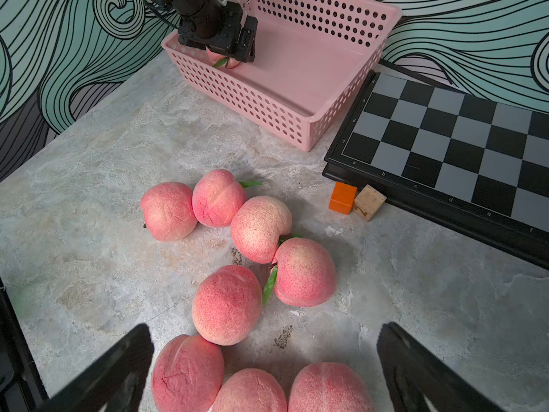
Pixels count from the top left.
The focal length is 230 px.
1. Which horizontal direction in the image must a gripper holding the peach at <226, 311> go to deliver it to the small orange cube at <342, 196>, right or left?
right
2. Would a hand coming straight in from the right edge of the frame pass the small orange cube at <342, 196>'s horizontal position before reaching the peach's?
yes
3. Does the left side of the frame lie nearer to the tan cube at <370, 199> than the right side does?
no
